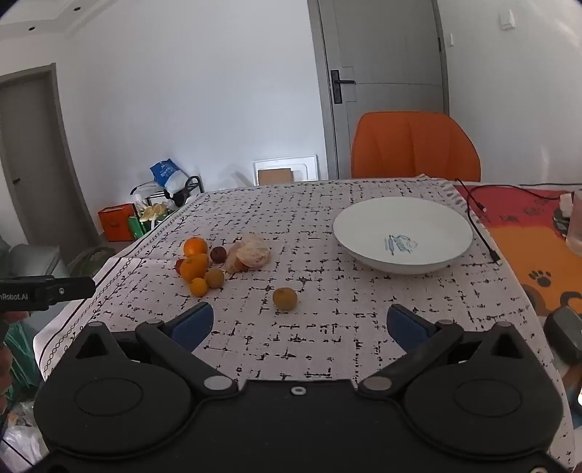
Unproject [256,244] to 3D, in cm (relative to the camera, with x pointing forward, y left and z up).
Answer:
(41.4, 6.5, -0.6)

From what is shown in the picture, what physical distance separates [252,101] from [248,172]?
21.28 inches

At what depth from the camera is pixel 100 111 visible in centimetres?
181.4

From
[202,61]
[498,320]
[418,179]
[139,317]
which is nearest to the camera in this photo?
[498,320]

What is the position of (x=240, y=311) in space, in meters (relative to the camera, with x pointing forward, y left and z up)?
(0.314, 0.070, -0.085)

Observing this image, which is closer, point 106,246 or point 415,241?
point 415,241

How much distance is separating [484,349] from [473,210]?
512 mm

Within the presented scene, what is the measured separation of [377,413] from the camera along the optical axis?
1.77 inches

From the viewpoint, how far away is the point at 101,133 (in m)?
1.922

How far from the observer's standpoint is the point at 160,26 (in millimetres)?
1425

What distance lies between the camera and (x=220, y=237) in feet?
1.570

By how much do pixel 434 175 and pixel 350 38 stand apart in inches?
48.33

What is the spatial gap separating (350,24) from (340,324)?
186.8 centimetres

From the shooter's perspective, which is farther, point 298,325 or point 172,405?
point 298,325

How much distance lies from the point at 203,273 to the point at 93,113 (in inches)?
103.66

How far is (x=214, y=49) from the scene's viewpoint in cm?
153.0

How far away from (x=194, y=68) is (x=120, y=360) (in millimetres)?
2161

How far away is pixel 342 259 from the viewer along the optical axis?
38.3 centimetres

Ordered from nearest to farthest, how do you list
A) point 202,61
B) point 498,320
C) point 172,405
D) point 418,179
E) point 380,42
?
point 172,405 → point 498,320 → point 418,179 → point 380,42 → point 202,61

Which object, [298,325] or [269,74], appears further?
[269,74]

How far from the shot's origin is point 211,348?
26.6cm

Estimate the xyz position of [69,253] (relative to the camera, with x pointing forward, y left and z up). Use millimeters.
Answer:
(1992, 2286, -136)

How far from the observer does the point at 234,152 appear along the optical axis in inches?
76.01
